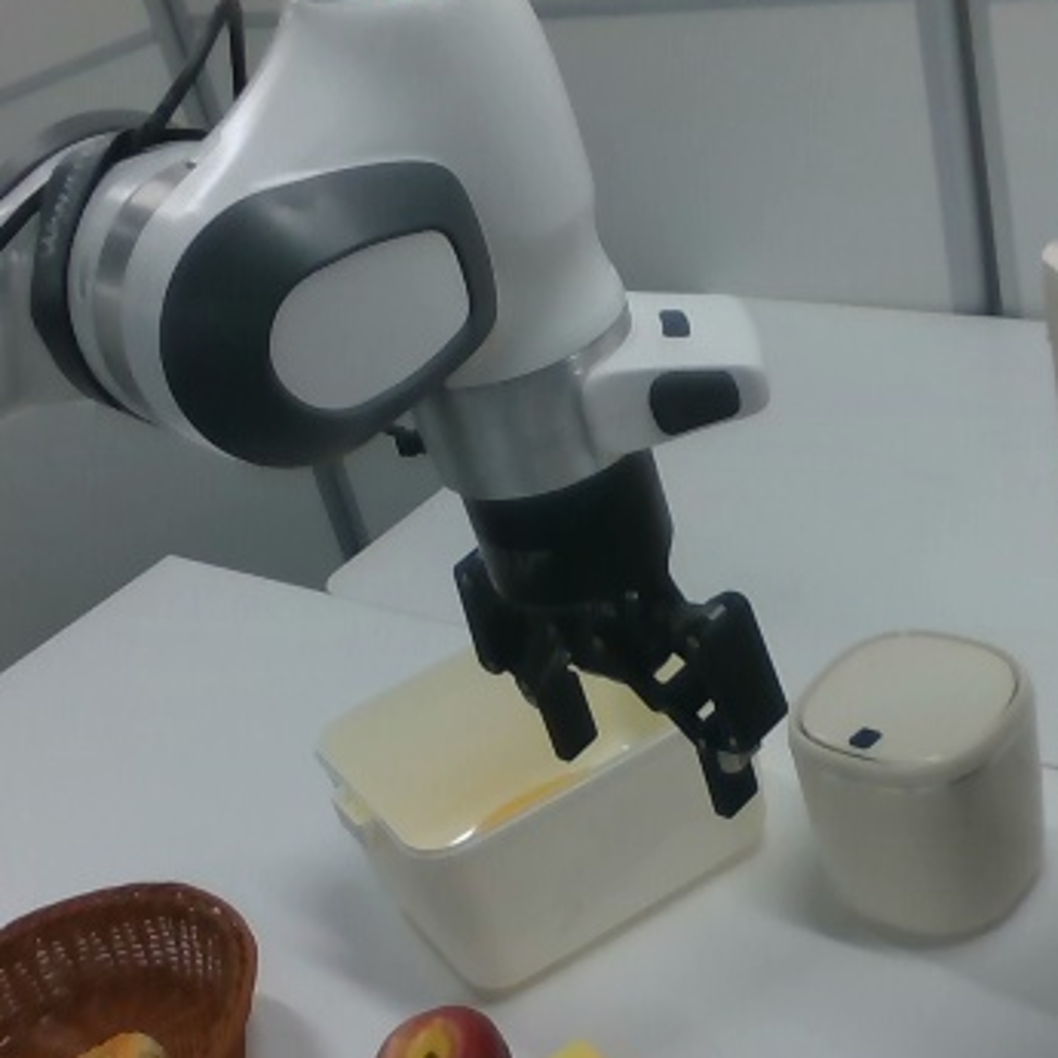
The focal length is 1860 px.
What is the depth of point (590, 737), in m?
0.825
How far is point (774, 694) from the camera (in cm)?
72.1
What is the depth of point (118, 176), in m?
0.599
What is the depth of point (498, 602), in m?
0.776
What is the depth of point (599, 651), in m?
0.727
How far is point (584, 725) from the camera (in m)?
0.820
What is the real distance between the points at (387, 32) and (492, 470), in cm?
15.7
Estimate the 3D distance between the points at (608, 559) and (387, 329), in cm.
14.9
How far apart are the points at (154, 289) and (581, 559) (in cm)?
19.5
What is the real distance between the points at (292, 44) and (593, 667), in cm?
27.7
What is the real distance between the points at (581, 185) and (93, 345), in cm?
16.9
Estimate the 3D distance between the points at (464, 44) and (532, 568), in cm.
19.5
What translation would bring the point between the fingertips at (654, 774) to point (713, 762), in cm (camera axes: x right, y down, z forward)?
2.3, -0.9, -5.4
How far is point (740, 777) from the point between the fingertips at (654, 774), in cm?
6.0
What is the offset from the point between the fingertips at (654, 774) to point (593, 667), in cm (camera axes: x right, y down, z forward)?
-2.5, -4.6, -4.1
